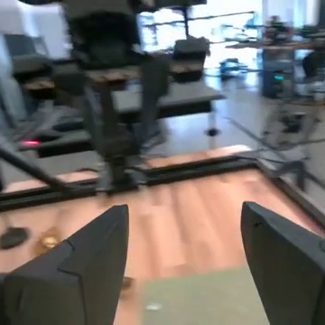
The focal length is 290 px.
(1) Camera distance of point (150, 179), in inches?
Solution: 29.8 inches.
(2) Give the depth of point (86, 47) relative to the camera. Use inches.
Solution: 10.7 inches.
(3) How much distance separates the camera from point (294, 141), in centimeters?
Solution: 264.7 centimeters.
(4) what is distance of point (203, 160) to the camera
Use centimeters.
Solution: 83.7 centimeters.
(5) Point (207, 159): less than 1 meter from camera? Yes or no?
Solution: Yes.
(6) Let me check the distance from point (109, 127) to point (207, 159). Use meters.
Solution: 0.303 meters.
